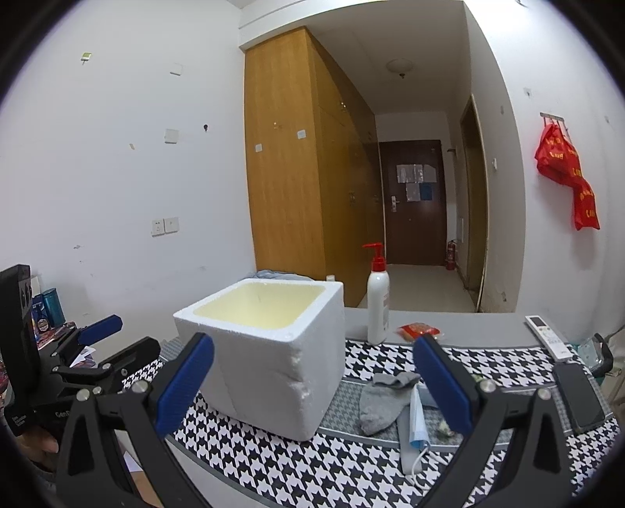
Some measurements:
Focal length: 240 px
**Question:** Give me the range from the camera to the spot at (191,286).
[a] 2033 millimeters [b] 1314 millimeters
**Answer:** b

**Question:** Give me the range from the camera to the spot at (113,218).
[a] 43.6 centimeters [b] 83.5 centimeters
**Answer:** b

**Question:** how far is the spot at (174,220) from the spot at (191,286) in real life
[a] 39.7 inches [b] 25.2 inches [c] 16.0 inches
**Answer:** c

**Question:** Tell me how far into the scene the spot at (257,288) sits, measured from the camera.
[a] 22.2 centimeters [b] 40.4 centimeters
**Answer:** b

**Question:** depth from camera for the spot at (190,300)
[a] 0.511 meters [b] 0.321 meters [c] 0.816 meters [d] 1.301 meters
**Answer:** d

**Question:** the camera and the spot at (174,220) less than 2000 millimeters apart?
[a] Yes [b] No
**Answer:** a

